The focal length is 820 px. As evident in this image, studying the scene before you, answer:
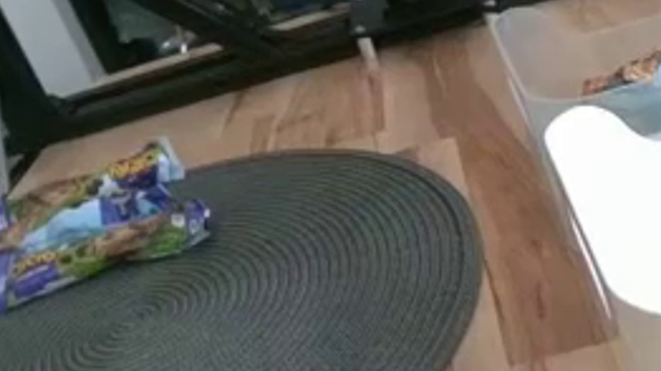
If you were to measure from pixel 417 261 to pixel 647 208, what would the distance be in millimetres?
120

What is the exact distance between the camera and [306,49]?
75.3 cm

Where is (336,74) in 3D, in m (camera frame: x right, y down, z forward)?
(0.007, -0.092, 0.719)

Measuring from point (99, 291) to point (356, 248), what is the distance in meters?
0.16

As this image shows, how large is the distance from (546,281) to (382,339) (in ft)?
0.25

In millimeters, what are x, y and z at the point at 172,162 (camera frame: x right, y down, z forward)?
(-105, -14, 572)

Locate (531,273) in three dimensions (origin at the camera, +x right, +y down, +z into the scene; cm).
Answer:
(9.0, 3.9, 36.1)

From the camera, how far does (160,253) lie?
492mm

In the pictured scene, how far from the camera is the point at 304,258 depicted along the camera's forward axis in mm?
435

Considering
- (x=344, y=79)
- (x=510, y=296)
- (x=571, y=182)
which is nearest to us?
(x=571, y=182)

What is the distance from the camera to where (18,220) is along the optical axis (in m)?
0.56

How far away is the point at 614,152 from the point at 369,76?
395 mm

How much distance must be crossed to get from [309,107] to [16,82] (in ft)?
0.95

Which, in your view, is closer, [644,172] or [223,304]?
[644,172]

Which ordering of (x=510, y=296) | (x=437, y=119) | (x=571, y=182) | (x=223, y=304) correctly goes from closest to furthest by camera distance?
(x=571, y=182), (x=510, y=296), (x=223, y=304), (x=437, y=119)

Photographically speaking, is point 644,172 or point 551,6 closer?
point 644,172

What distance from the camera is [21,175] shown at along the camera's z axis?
74.7 cm

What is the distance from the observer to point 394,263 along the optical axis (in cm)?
40.1

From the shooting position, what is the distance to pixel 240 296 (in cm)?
42.1

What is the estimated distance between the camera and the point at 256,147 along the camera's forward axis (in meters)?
0.62

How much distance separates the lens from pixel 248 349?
0.38 m

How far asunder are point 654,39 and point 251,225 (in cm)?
29.9
